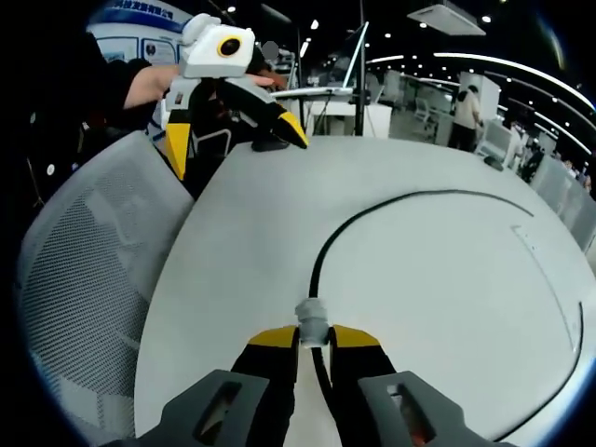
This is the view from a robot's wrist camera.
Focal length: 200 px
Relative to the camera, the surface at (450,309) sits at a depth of 144 mm.
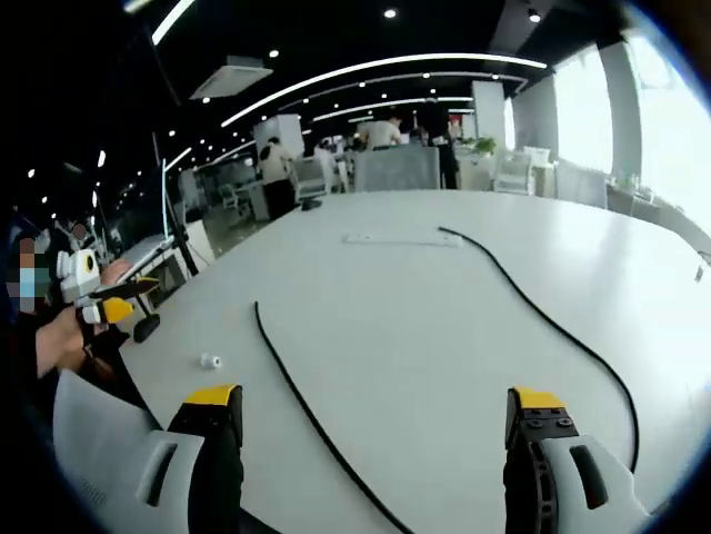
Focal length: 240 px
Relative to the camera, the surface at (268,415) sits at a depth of 226 mm.
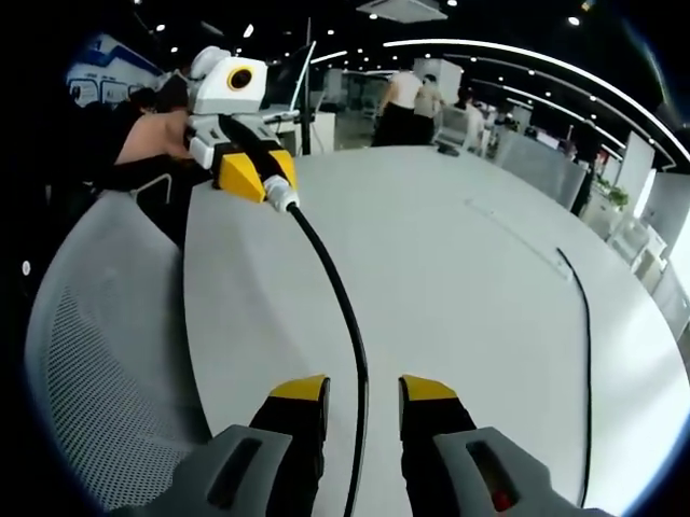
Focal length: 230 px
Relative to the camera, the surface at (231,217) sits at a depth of 377 mm.
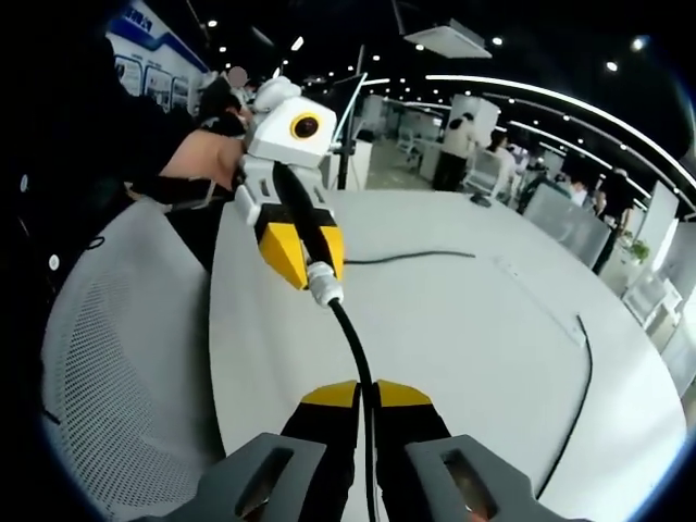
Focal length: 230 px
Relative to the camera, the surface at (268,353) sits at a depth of 242 mm.
